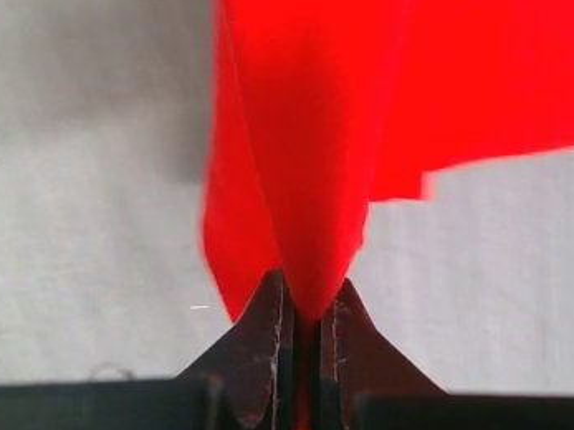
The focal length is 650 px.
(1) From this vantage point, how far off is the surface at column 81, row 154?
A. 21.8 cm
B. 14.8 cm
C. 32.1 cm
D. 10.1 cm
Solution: A. 21.8 cm
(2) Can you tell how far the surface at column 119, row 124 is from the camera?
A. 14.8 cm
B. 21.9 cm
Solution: B. 21.9 cm
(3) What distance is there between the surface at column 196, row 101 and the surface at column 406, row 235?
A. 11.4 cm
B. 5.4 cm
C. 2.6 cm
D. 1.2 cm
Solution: A. 11.4 cm
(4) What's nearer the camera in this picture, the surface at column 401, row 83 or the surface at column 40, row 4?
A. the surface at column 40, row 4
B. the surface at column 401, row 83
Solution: A. the surface at column 40, row 4
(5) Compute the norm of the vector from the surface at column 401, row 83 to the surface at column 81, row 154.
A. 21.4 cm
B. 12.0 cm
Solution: B. 12.0 cm
